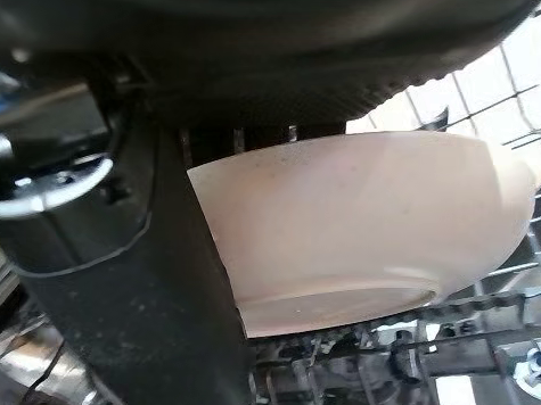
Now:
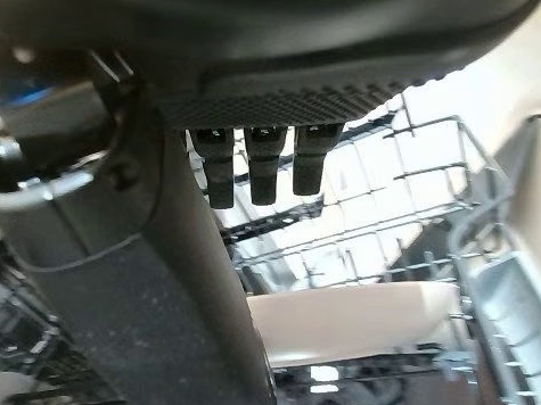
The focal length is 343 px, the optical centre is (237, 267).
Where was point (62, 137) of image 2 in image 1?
on the gripper
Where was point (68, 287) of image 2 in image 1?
on the gripper
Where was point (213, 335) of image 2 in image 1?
on the gripper
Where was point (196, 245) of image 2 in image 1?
on the gripper
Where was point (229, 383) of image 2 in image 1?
on the gripper
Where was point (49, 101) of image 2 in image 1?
on the gripper
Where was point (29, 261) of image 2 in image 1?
on the gripper
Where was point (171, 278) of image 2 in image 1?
on the gripper
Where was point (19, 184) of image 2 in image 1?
on the gripper
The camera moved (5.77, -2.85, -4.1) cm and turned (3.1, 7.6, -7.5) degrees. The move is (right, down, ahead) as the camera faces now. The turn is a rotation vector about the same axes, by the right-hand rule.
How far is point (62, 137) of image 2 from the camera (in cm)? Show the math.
Match in image 1: it moves with the camera, so can't triangulate
Estimated depth ≈ 5.2 cm
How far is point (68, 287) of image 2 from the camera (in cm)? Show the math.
Match in image 1: it moves with the camera, so can't triangulate
Estimated depth ≈ 6.2 cm
